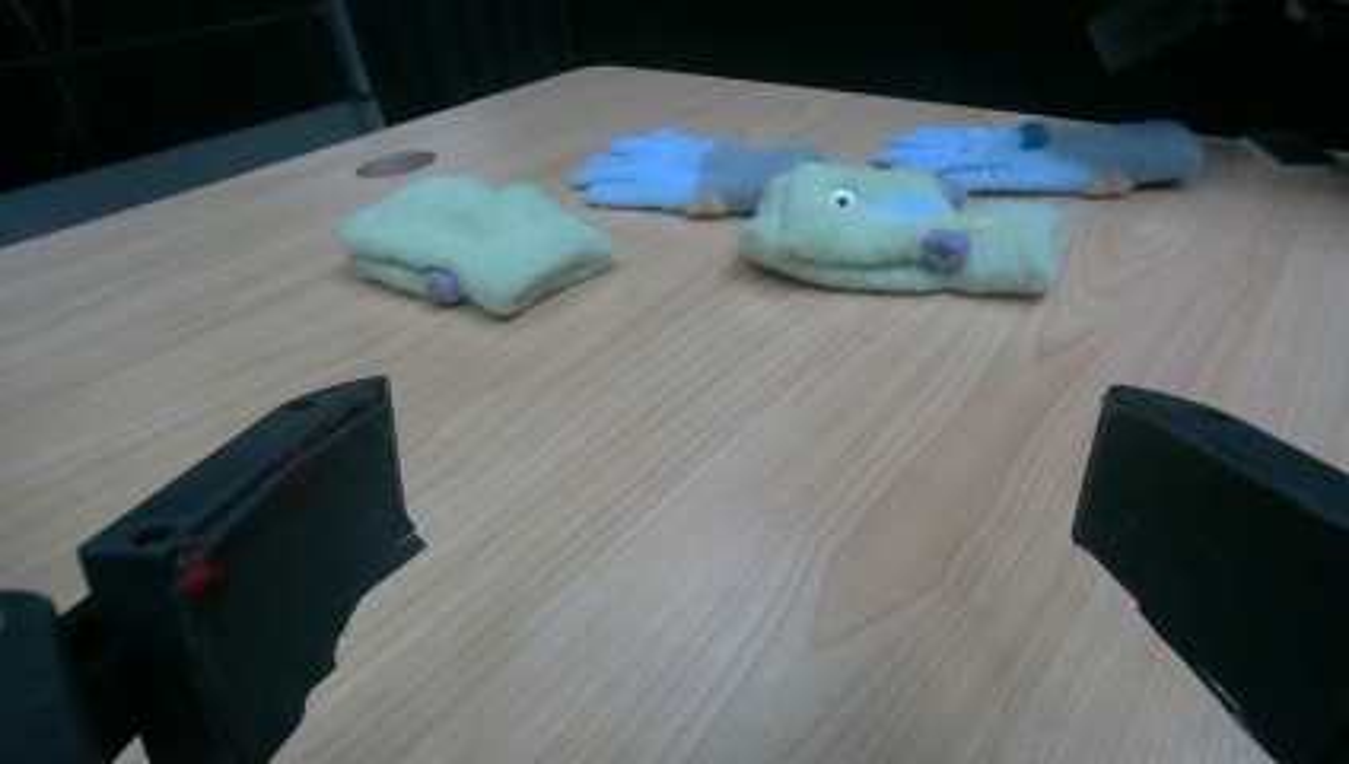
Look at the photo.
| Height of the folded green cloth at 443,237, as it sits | 3 cm |
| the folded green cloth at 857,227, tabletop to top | 3 cm |
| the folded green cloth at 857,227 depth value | 25 cm |
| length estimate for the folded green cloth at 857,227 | 11 cm |
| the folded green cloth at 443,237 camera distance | 28 cm |
